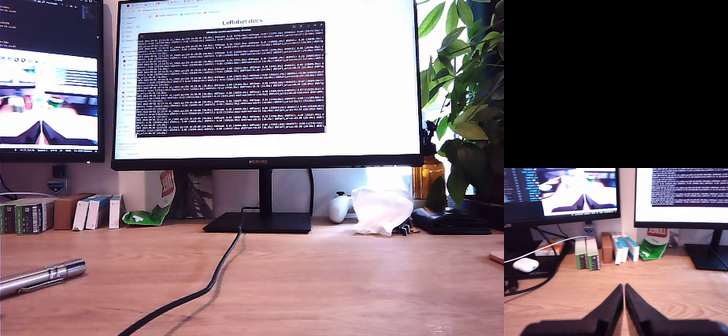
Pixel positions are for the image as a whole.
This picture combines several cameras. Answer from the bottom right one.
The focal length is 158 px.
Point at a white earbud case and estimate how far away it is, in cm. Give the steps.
Position in the image: (526, 265)
Opposite edges: (514, 262), (536, 268)
Span in the image = sqrt((536 - 514)**2 + (268 - 262)**2) = 23 px
Actual span ~ 5.9 cm
Distance = focal length * actual span / span in the image = 158 * 5.9 / 23 = 40.5 cm
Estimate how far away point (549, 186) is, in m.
0.416
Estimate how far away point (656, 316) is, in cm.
8.1
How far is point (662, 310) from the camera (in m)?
0.316
